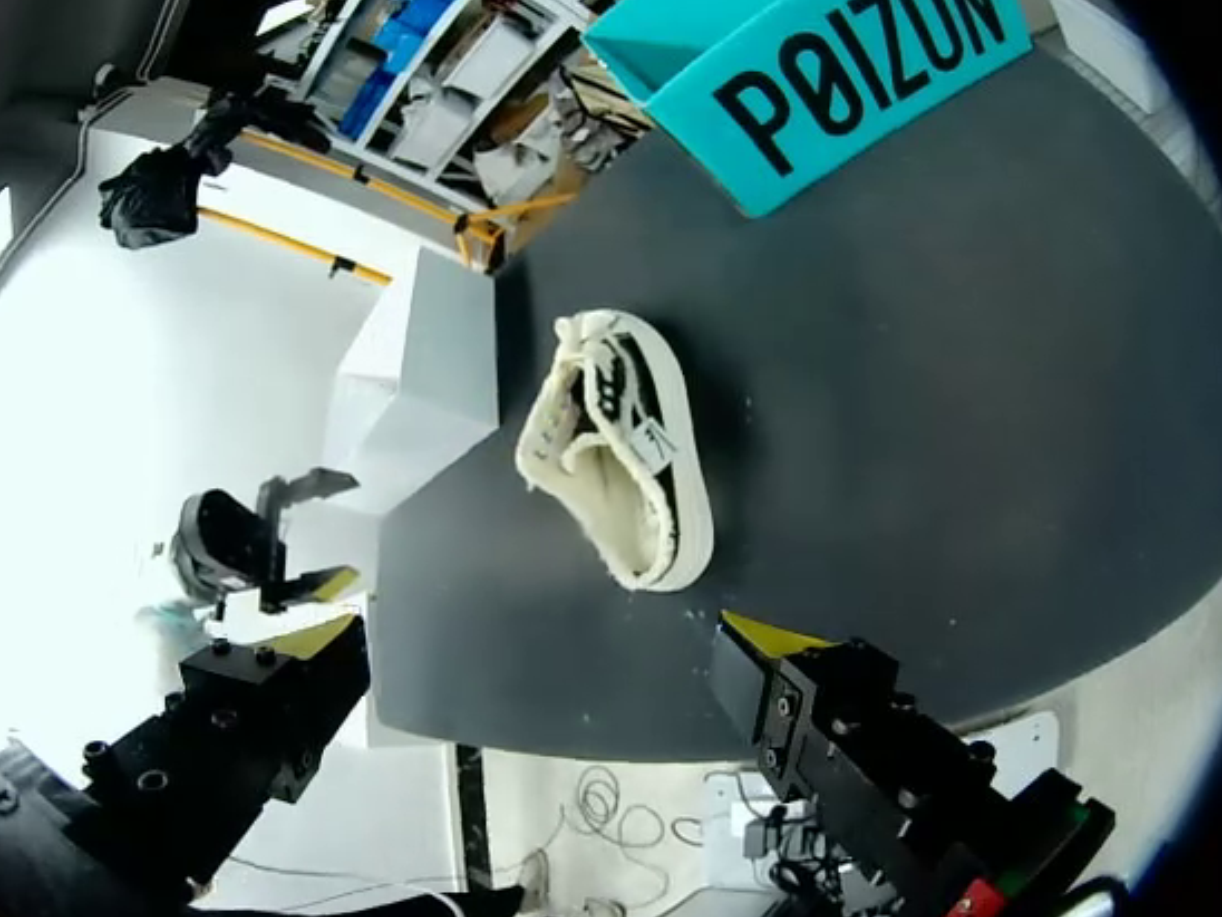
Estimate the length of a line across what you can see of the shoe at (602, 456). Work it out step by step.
Physical size ≈ 13.5 cm
Edge pixels: (520, 473), (692, 438)
Size in the image = √((692 - 520)² + (473 - 438)²) = 176 px
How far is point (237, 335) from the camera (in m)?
1.508
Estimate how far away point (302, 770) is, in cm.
6.6
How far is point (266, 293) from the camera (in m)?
1.628
